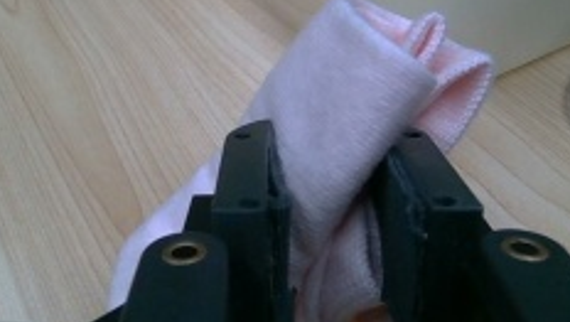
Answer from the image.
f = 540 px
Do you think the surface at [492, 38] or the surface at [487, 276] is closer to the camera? It's the surface at [487, 276].
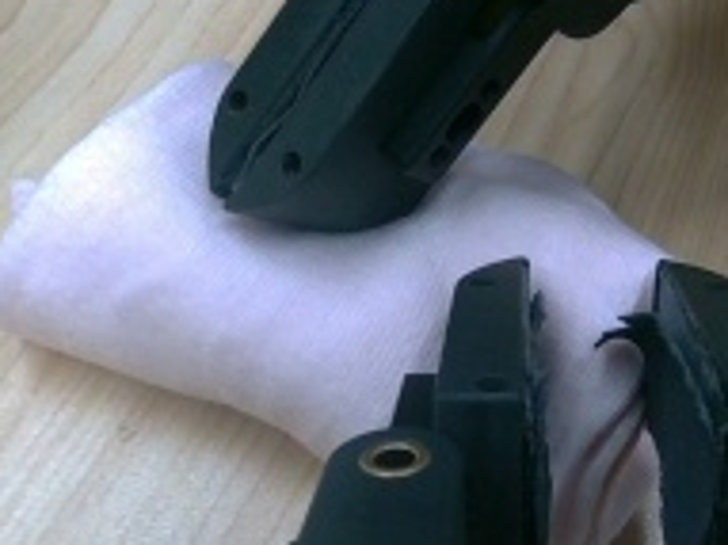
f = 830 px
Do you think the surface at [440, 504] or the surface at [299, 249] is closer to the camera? It's the surface at [440, 504].
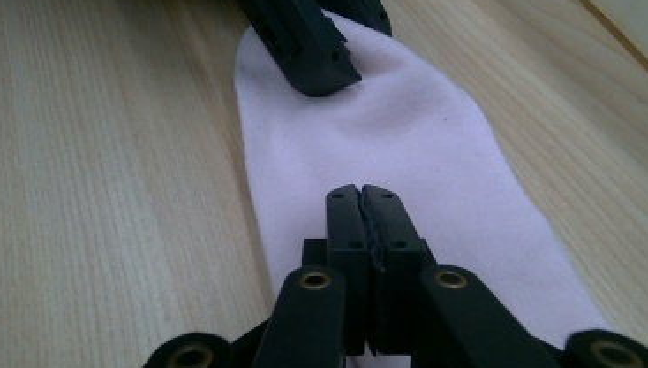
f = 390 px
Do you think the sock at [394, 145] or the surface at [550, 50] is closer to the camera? It's the sock at [394, 145].
